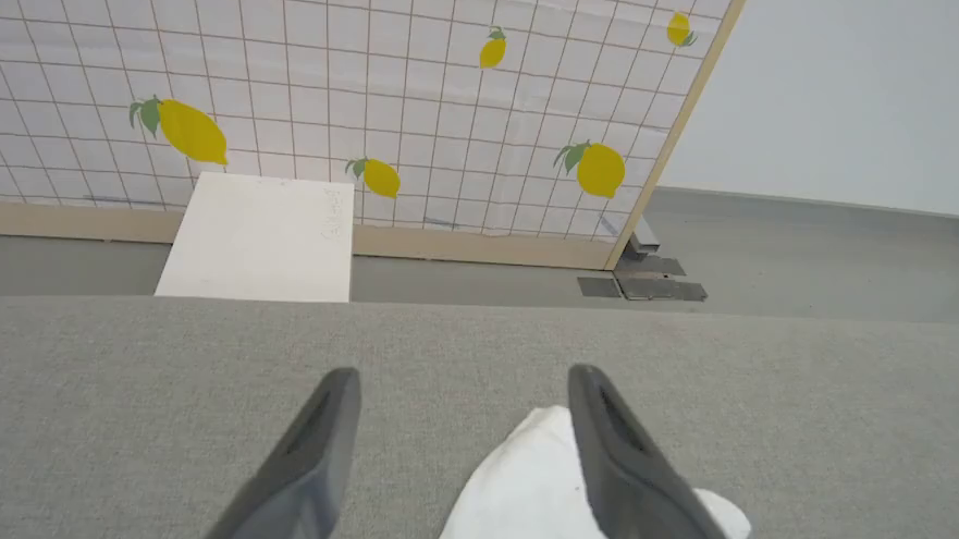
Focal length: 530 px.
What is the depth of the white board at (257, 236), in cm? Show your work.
Physical size ~ 19.4 cm
Edges: (178, 233), (351, 241)
Size in the image = sqrt((351 - 178)**2 + (241 - 233)**2) = 173 px
Distance from the camera = focal length * physical size / size in the image = 530 * 19.4 / 173 = 59.4 cm
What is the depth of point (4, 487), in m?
0.23
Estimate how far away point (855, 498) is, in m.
0.28
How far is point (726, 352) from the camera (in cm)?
34.2
